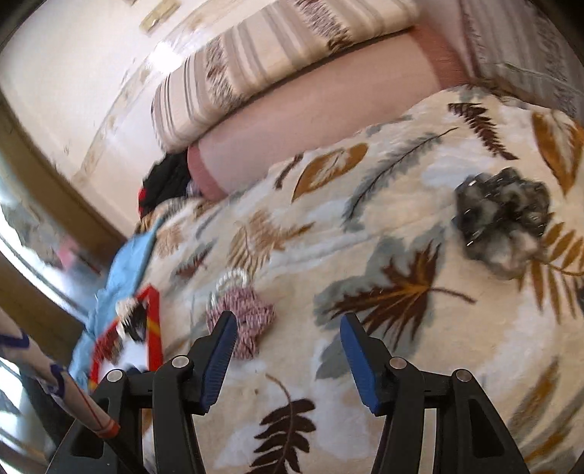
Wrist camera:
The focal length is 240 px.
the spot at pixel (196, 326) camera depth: 30.3 cm
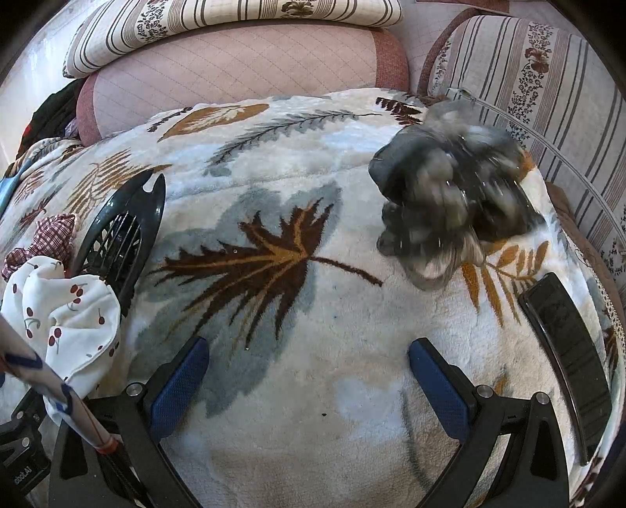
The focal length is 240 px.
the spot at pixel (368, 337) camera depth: 10.9 cm
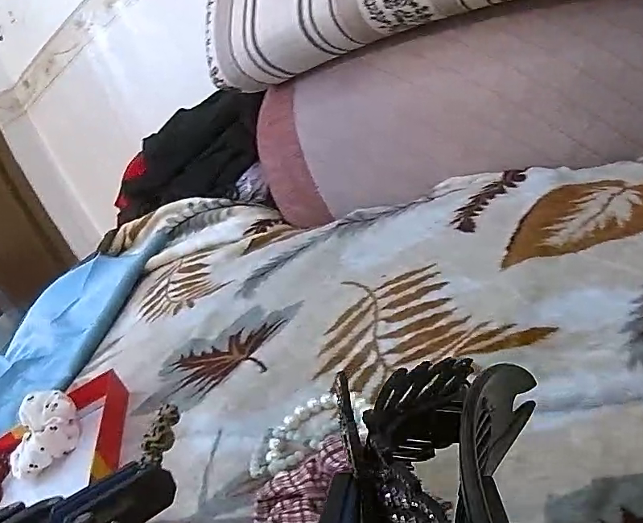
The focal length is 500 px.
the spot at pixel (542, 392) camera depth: 22.1 cm
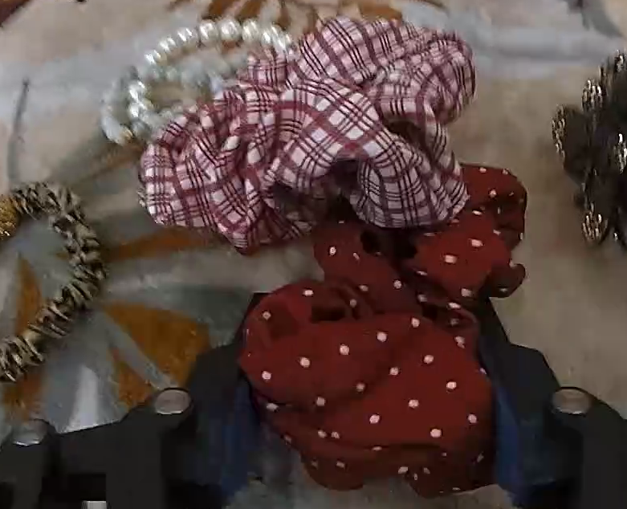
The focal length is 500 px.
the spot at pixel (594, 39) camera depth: 19.0 cm
